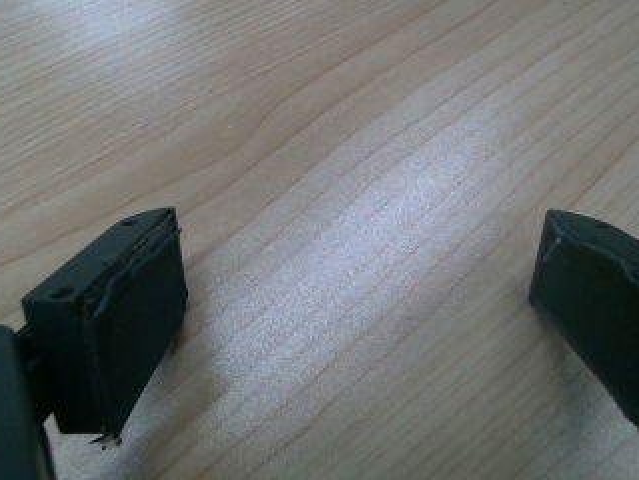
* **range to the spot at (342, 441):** 92mm
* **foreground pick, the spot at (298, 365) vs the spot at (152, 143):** the spot at (298, 365)
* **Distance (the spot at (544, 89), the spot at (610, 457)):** 102mm
